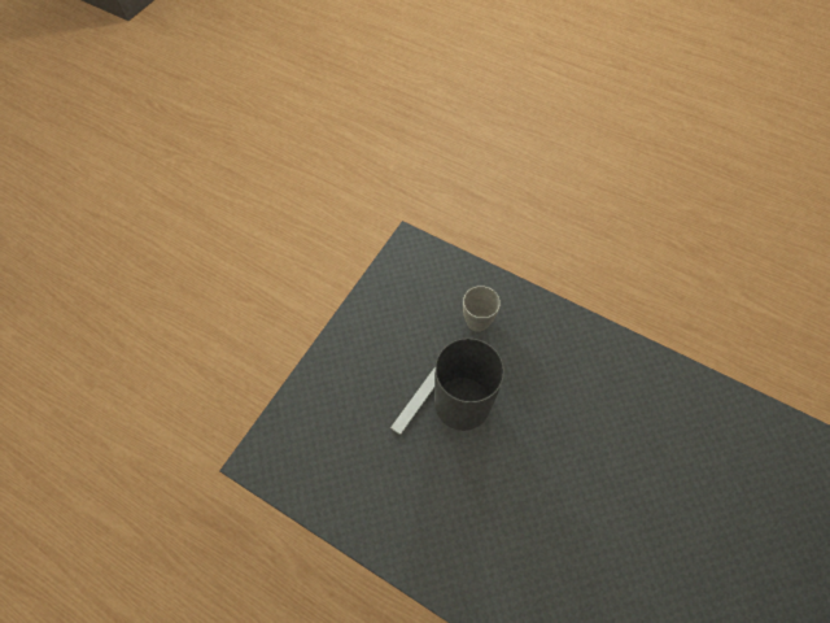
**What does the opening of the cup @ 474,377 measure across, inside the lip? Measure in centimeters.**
9 cm

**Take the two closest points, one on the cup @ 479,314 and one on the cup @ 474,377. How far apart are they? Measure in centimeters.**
7 cm

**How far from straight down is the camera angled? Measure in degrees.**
27°

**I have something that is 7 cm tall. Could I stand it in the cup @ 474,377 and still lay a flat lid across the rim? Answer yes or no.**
yes

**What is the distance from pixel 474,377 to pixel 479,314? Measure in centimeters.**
12 cm

